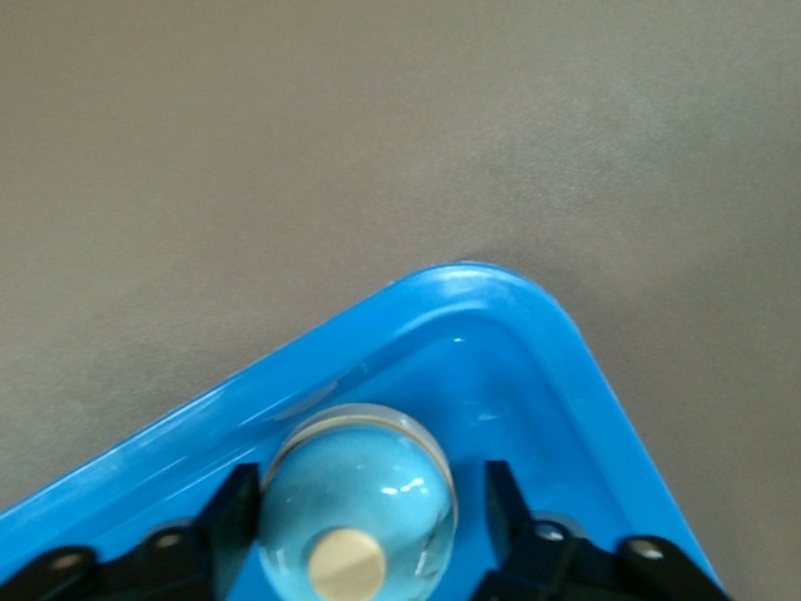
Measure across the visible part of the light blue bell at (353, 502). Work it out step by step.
True span ≈ 5.6 cm
Endpoints: (262, 502), (457, 502)
Apparent span = 457 - 262 = 195 px
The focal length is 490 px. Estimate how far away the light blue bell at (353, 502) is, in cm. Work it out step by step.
Distance from the camera = focal length × true span / apparent span = 490 × 5.6 / 195 = 14.1 cm
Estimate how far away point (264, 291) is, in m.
0.165
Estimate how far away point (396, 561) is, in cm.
12.9
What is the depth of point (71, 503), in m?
0.139
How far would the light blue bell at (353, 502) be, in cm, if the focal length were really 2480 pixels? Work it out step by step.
Distance from the camera = focal length × true span / apparent span = 2480 × 5.6 / 195 = 71.2 cm
